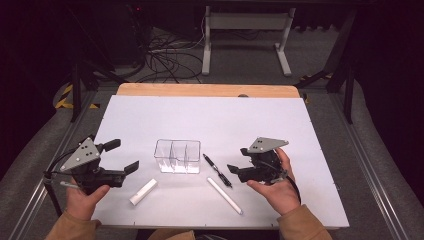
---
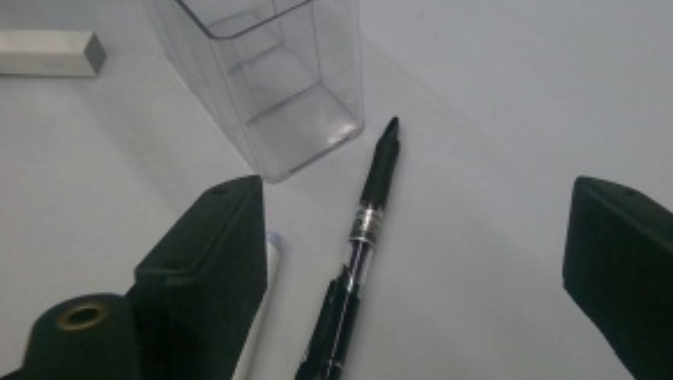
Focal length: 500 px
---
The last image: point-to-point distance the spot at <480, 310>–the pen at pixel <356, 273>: 5.2 centimetres.
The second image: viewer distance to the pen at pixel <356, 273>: 20.3 centimetres.
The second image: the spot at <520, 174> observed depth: 23.1 centimetres.
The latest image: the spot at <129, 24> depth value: 31.2 centimetres.
